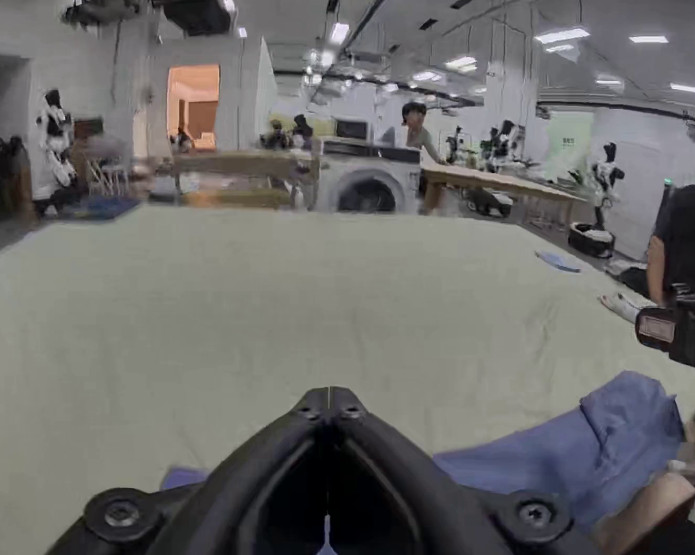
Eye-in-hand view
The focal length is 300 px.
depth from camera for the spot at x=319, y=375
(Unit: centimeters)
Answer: 35.5 centimeters
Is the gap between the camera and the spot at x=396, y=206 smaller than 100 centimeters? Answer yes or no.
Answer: no
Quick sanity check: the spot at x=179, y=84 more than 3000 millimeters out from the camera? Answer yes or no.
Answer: yes
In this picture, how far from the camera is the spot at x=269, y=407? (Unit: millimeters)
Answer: 298 millimeters
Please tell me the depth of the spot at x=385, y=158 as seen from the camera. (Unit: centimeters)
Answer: 155.9 centimeters
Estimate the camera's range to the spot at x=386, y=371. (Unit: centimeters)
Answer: 37.6 centimeters
